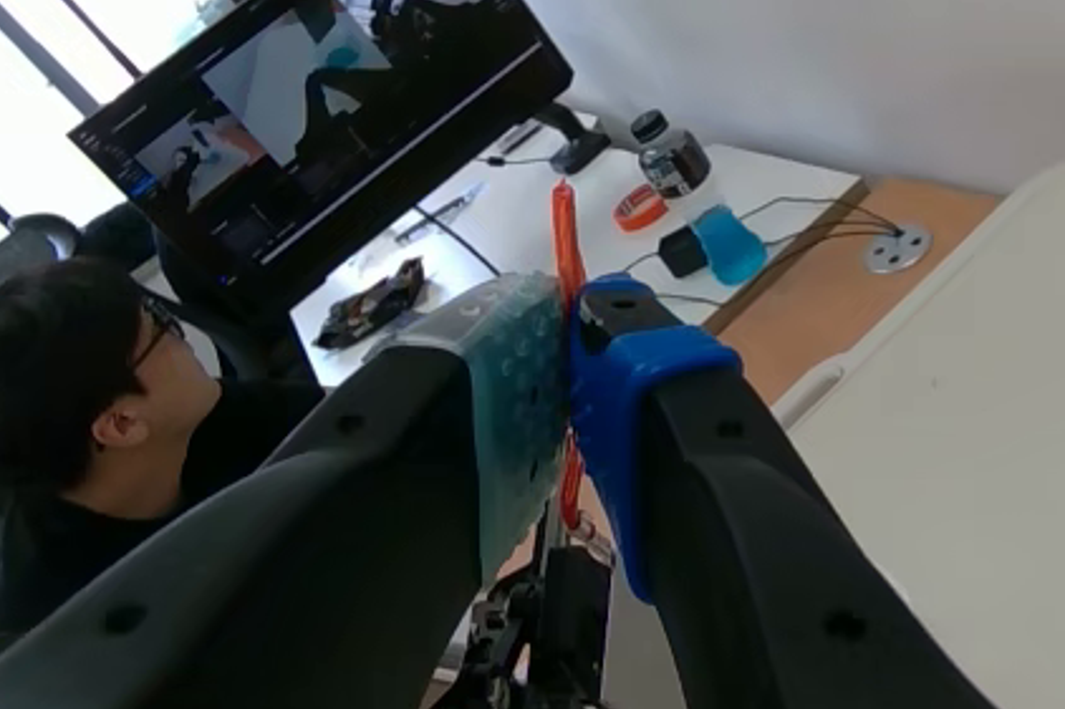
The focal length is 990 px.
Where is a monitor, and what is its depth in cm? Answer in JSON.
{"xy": [311, 117], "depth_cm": 141.6}
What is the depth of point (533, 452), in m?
0.122
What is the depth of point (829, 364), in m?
0.627
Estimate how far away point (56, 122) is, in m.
3.148
